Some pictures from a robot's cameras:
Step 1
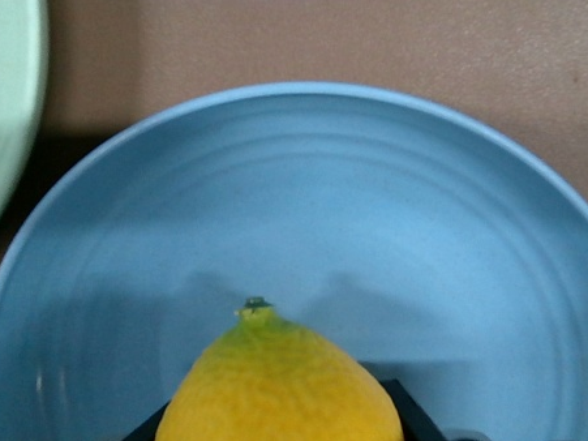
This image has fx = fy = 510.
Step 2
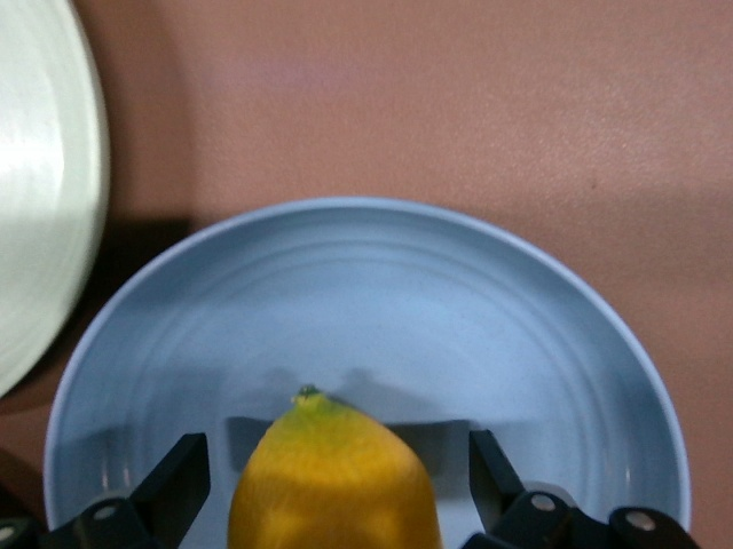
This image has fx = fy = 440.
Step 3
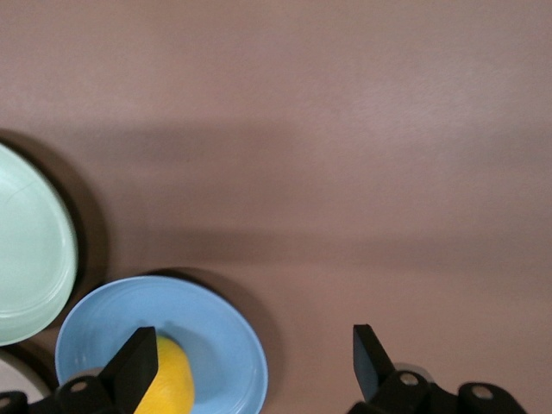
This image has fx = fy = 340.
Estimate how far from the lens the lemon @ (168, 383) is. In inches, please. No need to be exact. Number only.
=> 11
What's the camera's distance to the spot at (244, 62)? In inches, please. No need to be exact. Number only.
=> 11
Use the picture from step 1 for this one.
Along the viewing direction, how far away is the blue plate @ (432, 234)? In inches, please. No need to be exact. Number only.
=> 6
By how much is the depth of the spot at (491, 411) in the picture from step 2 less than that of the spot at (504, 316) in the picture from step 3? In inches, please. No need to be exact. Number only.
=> 6
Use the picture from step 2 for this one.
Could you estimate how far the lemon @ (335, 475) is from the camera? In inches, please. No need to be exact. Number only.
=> 4
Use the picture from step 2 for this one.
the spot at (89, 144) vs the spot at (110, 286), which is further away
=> spot at (110, 286)
